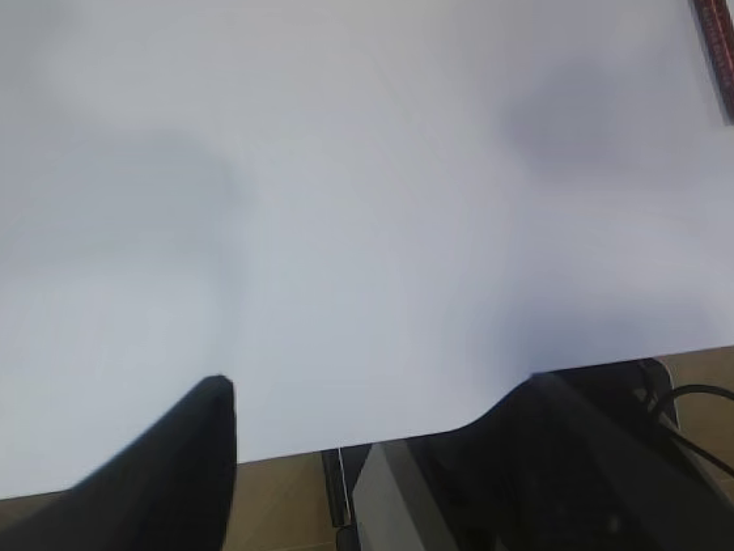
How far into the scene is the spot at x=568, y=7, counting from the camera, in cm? ~35 centimeters
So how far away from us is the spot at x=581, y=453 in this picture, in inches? ~4 inches
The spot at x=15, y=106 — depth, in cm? ~33 centimeters
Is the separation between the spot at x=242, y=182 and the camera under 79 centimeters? yes
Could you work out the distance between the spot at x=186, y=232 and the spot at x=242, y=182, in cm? ~4 centimeters
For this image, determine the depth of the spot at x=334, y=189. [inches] ~14 inches
